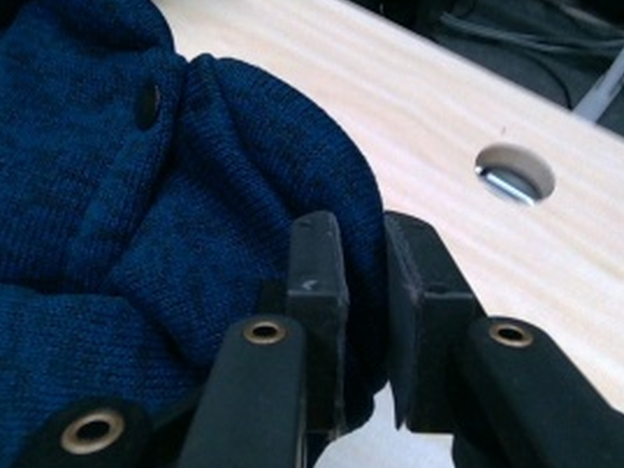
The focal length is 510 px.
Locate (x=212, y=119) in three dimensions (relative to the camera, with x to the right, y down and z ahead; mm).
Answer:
(-21, -24, 106)

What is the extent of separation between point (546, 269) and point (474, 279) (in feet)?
0.140

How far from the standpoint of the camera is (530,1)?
1.875 m

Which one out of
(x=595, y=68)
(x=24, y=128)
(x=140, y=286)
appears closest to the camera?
(x=140, y=286)

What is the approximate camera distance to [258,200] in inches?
3.99

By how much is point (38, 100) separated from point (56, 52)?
16mm

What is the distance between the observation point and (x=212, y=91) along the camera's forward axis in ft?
0.356

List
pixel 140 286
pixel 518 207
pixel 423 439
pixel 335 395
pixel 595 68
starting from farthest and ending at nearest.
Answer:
1. pixel 595 68
2. pixel 518 207
3. pixel 423 439
4. pixel 140 286
5. pixel 335 395

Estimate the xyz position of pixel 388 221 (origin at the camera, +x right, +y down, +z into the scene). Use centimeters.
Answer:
(1.5, -0.3, 10.0)

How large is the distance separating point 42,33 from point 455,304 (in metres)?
0.127

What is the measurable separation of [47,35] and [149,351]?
0.304 feet

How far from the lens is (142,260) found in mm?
98

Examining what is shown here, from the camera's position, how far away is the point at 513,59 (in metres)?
1.631

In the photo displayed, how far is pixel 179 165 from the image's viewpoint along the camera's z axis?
11.4 cm

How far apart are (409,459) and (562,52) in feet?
5.894

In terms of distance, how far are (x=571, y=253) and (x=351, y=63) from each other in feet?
0.655

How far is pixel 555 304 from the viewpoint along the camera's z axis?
0.260 m

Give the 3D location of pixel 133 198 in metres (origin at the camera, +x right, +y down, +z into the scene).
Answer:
(-0.037, -0.008, 0.104)

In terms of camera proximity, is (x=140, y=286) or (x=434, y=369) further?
(x=140, y=286)

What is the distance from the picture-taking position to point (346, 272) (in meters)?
0.096

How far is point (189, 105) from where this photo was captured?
111mm

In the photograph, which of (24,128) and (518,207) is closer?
(24,128)

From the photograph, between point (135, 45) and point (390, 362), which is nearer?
point (390, 362)
